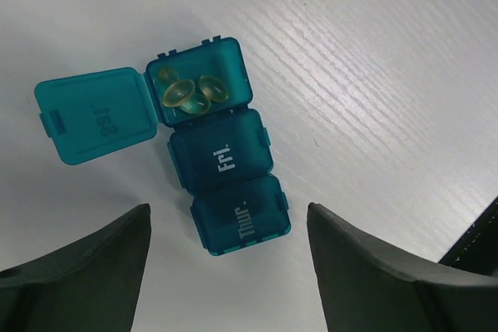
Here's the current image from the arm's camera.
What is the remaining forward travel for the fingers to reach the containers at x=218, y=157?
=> about 0.010 meters
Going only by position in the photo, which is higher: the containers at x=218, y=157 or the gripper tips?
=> the containers at x=218, y=157
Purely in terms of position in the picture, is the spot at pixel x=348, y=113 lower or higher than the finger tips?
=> higher
